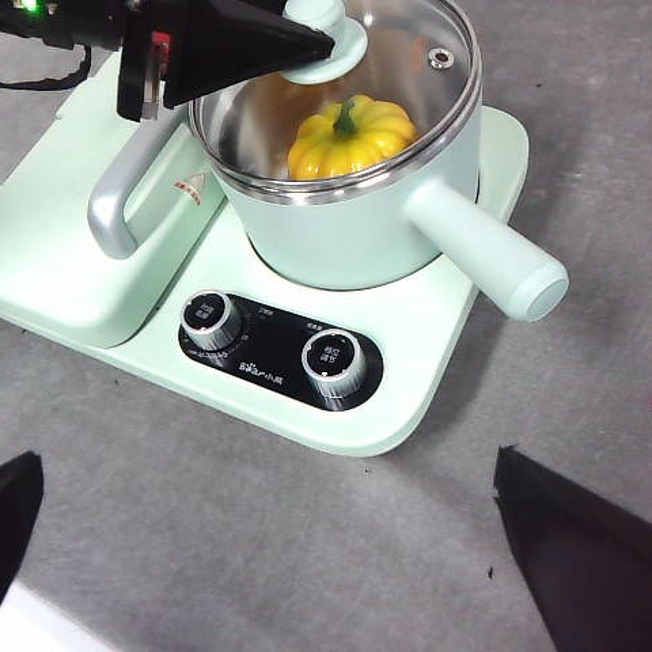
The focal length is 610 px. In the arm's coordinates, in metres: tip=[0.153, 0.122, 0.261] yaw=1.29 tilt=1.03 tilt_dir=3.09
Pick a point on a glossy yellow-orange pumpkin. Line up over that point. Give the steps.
Glossy yellow-orange pumpkin: at (352, 136)
Where the gripper would land: (431, 647)
Gap right in the picture ~ 0.006 m (measured in the arm's xy plane; from this camera angle, the point appears left of the landing spot)
Gap up in the picture ~ 0.251 m
Picture right, in the arm's axes = (cos(yaw), sin(yaw)) = (cos(1.29), sin(1.29)) = (0.277, 0.961)
Picture up, in the arm's axes = (-sin(yaw), cos(yaw)) = (-0.961, 0.277)
Move = gap right * picture right + gap up * picture up = 0.006 * (0.277, 0.961) + 0.251 * (-0.961, 0.277) = (-0.240, 0.075) m
Goal = tip + move = (0.153, 0.122) + (-0.240, 0.075) = (-0.087, 0.197) m
Distance to move = sqrt((-0.240)**2 + 0.075**2) = 0.251 m
Lined up before the move (within 0.02 m)? 0.251 >= 0.02, so no
